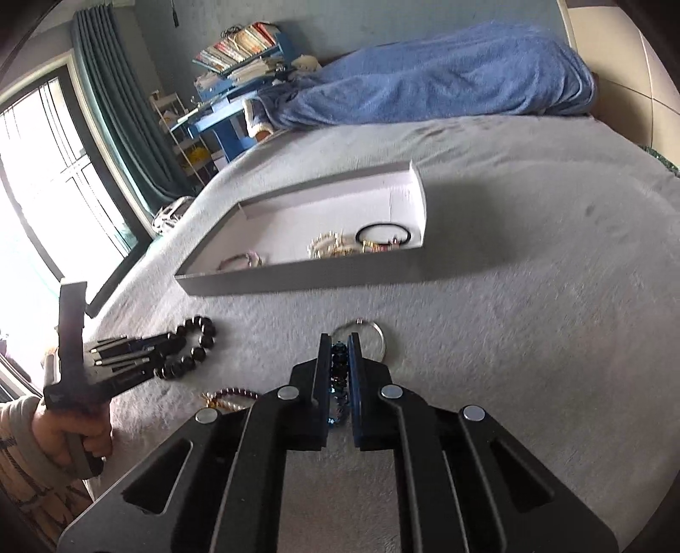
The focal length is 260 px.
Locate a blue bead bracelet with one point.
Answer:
[338, 362]

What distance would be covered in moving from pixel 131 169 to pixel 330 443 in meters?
2.120

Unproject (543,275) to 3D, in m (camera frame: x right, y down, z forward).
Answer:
(0.174, -0.003, 0.170)

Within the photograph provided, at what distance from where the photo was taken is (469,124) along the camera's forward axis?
52.9 centimetres

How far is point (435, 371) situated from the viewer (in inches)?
6.01

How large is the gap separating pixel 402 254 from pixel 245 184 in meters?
0.543

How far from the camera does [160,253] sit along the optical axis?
444mm

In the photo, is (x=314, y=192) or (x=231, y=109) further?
(x=231, y=109)

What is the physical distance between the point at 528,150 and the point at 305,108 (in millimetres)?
820

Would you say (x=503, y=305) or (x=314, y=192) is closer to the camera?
(x=503, y=305)

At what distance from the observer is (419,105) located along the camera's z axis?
70.8 cm

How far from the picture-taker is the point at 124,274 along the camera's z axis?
158.4 cm

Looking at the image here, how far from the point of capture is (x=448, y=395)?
0.452ft

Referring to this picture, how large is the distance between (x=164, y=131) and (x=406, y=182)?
87.79 inches

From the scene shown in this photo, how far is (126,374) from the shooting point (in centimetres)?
16.0

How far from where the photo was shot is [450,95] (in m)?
0.645

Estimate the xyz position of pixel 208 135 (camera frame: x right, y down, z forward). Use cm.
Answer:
(-109.7, -122.5, 180.1)

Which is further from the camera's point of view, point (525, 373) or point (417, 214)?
point (417, 214)
